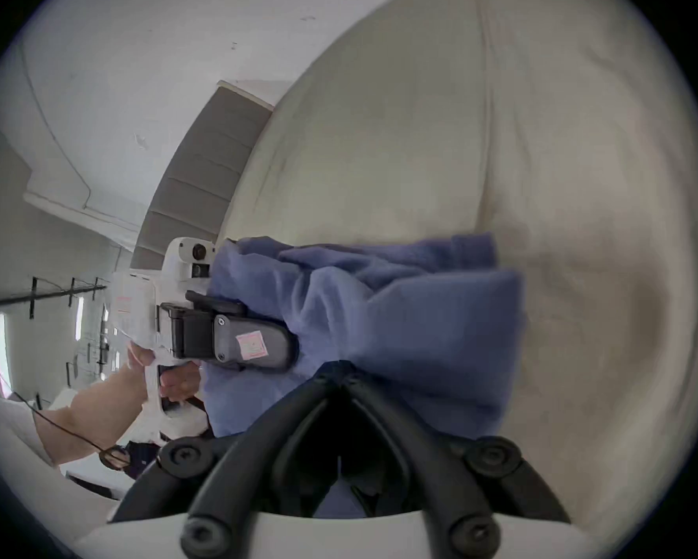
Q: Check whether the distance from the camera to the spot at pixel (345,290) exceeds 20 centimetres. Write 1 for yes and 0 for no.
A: 0
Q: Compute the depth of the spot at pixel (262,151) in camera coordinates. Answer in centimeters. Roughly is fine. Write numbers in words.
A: sixty-three centimetres
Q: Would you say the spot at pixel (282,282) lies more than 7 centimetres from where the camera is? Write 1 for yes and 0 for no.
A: 1
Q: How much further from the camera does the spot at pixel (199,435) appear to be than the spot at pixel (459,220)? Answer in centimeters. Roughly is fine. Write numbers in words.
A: eight centimetres
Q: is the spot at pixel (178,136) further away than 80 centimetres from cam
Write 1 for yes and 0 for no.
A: 1
